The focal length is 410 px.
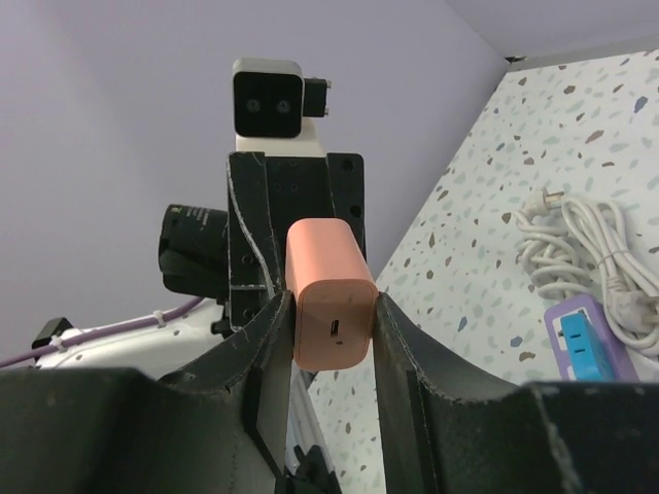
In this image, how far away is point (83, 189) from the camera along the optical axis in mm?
632

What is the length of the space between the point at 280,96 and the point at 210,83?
1.543 feet

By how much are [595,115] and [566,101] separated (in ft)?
0.22

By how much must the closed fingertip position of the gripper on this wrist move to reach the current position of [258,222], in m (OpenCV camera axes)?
(-0.038, -0.033, 0.055)

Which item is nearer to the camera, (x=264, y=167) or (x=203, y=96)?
(x=264, y=167)

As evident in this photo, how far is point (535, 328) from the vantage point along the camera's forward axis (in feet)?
1.44

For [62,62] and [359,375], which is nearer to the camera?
[359,375]

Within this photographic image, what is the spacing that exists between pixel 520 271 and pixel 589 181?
0.13 m

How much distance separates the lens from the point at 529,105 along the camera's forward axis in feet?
2.03

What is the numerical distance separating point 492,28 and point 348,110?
288mm

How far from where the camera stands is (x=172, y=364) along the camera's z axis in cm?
35.3

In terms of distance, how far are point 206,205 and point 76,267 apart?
0.23 metres

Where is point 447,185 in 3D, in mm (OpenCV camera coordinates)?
(193, -119, 714)

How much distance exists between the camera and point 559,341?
37.6cm

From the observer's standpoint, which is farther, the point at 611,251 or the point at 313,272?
the point at 611,251

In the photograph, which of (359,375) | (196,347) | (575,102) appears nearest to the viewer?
(359,375)

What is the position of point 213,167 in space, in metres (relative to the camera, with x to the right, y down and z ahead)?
(-0.207, -0.144, 0.677)

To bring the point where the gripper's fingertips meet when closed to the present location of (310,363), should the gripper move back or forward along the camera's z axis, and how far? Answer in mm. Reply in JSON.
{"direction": "back", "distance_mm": 67}

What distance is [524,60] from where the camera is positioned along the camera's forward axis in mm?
696

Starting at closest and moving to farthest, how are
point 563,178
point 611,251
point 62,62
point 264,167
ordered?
point 264,167 → point 611,251 → point 563,178 → point 62,62

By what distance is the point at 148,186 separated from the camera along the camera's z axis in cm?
65.7

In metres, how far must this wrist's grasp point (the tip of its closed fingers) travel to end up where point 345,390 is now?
0.58

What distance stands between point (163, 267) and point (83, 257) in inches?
17.69

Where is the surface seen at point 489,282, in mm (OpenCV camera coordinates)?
(198, 38, 526)

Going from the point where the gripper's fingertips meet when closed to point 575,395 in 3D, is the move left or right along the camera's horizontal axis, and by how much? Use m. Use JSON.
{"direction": "right", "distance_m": 0.021}

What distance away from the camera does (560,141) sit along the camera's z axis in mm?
531

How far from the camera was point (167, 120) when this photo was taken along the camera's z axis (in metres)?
0.64
